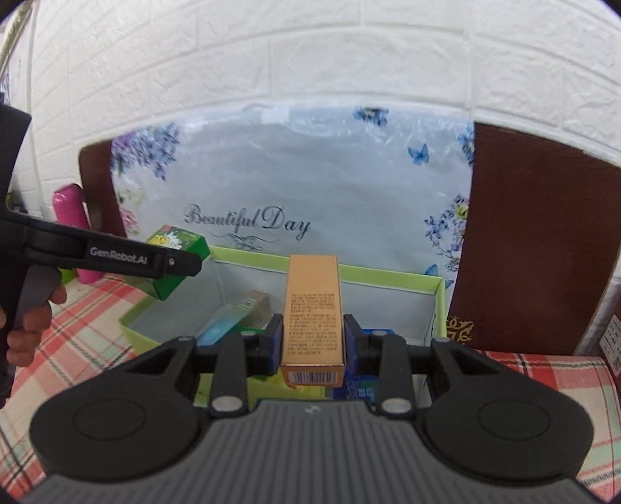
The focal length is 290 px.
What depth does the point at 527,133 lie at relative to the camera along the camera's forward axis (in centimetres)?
18.8

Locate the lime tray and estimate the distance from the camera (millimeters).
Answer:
(388, 277), 282 millimeters

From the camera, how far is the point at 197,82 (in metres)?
0.289

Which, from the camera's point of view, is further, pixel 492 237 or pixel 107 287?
pixel 107 287

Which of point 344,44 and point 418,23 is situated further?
point 344,44

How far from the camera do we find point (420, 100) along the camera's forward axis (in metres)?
0.229

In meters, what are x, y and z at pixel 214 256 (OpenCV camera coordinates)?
(-0.124, 0.005, 0.352)

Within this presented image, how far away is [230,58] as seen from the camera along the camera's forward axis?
265 mm

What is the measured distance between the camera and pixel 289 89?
264mm

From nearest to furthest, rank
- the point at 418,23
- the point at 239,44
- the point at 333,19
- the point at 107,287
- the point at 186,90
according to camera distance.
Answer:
the point at 418,23 → the point at 333,19 → the point at 239,44 → the point at 186,90 → the point at 107,287

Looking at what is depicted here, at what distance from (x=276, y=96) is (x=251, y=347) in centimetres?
26.4

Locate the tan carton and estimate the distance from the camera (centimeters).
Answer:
(313,310), 13.4 centimeters

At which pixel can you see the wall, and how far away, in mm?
(311, 58), 242 mm

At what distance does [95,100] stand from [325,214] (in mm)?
470

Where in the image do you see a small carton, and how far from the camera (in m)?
(237, 320), 0.300 m

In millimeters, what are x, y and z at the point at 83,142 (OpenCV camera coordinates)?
(-452, -217, 407)

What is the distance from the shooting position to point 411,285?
0.911ft

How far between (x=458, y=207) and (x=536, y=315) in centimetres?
16.4

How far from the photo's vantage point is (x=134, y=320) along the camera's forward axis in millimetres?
238

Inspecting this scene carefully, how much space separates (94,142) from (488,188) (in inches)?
23.81

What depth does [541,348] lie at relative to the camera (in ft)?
0.852

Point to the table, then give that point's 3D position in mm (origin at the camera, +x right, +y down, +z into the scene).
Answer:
[89,322], at (-343, 108, 339)

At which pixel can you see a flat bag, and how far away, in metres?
(303, 186), 0.281 metres
